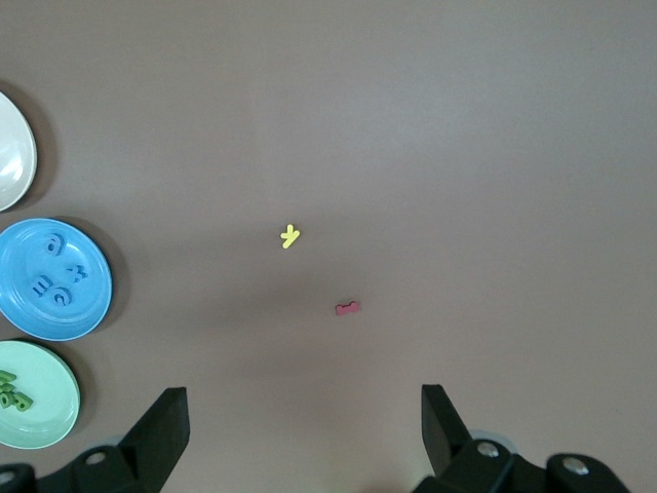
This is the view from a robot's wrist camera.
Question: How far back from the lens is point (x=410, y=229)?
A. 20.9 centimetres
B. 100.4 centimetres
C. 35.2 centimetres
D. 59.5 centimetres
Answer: D. 59.5 centimetres

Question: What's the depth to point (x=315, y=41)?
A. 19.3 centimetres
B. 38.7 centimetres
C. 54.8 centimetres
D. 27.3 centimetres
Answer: C. 54.8 centimetres

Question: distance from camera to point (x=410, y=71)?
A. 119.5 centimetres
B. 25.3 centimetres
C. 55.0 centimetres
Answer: C. 55.0 centimetres

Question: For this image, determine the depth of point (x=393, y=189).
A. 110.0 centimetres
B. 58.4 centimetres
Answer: B. 58.4 centimetres

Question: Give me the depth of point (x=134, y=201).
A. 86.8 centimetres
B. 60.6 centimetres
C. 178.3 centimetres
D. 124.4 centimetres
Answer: B. 60.6 centimetres

